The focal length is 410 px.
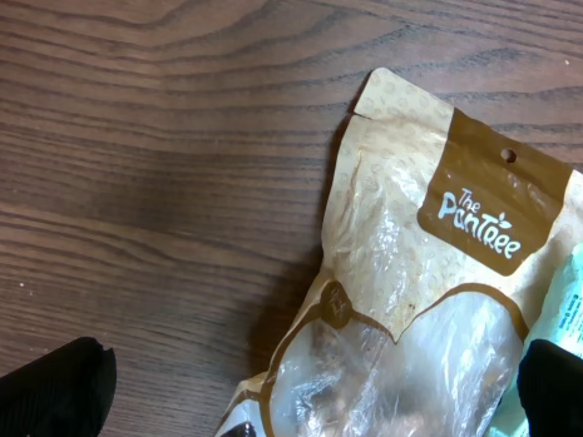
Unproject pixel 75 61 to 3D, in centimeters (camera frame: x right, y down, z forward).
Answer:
(-10.4, -7.5, 19.7)

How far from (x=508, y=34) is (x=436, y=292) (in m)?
0.127

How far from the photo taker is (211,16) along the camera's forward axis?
0.629 feet

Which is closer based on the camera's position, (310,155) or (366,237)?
(366,237)

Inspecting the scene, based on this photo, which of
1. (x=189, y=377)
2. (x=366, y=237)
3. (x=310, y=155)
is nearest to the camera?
(x=366, y=237)

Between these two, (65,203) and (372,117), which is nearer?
(372,117)

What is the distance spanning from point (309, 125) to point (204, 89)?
0.175ft

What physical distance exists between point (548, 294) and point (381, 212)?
92 mm

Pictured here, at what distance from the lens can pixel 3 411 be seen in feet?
0.213

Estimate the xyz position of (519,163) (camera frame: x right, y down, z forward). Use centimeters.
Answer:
(10.9, -2.6, 19.1)

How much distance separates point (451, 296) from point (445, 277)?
1.2 centimetres

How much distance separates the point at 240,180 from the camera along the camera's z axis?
0.206 meters

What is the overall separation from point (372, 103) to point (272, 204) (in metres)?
0.069

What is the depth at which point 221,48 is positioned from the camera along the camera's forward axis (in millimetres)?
194

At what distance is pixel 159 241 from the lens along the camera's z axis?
21.3 cm

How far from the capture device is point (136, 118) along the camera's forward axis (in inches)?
7.93

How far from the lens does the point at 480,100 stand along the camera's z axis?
0.640 feet

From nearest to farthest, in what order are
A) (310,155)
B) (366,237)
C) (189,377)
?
(366,237), (310,155), (189,377)

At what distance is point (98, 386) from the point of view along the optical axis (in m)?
0.091

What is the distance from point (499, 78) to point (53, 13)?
0.705 feet

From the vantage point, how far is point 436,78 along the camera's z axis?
19.4 centimetres

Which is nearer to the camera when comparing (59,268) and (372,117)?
(372,117)

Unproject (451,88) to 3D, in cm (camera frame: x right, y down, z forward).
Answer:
(7.8, -6.3, 19.4)
